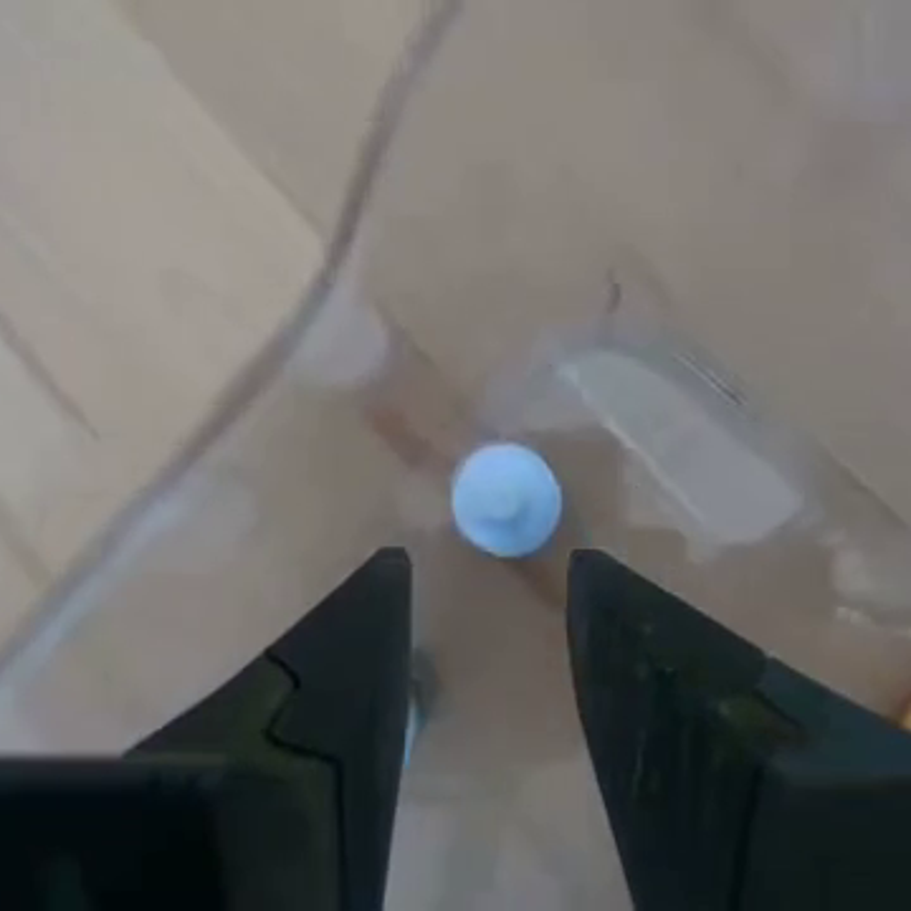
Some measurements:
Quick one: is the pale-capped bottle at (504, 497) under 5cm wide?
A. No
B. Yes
B
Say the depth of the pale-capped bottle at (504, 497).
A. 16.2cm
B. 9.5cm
A
